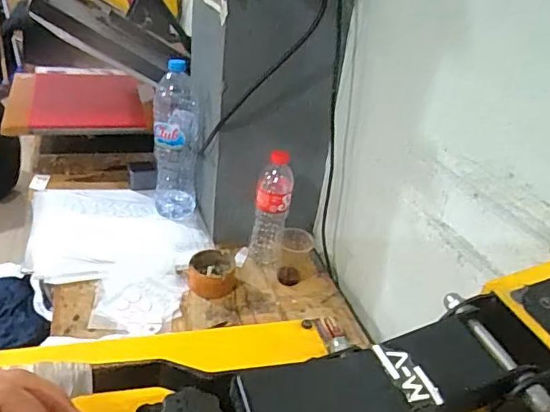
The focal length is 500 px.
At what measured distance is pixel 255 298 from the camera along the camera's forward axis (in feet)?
2.95

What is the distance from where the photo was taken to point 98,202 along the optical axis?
1.10 m

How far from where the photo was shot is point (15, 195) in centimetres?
247.3

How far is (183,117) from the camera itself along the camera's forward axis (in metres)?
1.04

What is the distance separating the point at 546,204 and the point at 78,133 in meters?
1.05

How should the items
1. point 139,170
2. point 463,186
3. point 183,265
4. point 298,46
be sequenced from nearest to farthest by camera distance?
point 463,186
point 298,46
point 183,265
point 139,170

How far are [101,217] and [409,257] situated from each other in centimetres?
64.8

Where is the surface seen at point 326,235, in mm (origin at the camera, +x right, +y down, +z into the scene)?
(106, 61, 1036)

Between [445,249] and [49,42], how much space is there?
196.1 centimetres

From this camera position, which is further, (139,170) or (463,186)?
(139,170)

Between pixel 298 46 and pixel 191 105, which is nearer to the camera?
pixel 298 46

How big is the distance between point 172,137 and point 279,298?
0.37 m

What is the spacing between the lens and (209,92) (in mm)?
975

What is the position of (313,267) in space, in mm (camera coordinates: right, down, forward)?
(72, 117, 951)

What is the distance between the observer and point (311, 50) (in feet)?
2.82

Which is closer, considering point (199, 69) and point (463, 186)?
point (463, 186)

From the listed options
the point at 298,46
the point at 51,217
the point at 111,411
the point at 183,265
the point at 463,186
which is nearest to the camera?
the point at 111,411

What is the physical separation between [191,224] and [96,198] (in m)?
0.23

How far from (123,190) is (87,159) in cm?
17.0

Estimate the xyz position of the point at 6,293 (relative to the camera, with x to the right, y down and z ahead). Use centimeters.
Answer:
(-68.0, 22.3, 127.0)

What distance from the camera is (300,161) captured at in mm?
1019

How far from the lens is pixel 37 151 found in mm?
1233

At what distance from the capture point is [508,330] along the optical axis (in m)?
0.45
